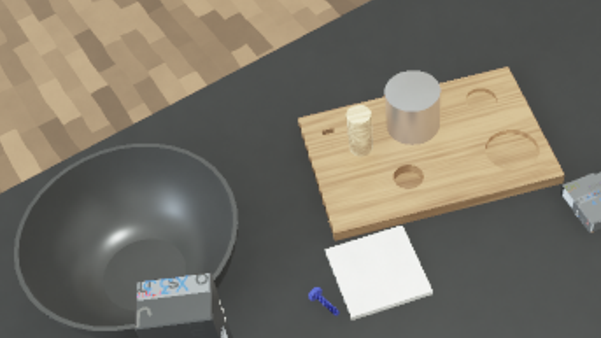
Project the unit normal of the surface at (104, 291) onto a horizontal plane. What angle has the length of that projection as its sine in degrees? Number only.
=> 7
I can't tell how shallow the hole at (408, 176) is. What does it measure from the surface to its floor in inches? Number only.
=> 0.3
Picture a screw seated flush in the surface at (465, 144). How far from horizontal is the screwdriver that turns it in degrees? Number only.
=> 90
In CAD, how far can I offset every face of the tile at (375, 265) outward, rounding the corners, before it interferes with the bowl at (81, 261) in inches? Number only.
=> 2.6
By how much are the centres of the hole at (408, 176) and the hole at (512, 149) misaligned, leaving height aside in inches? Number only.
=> 3.1
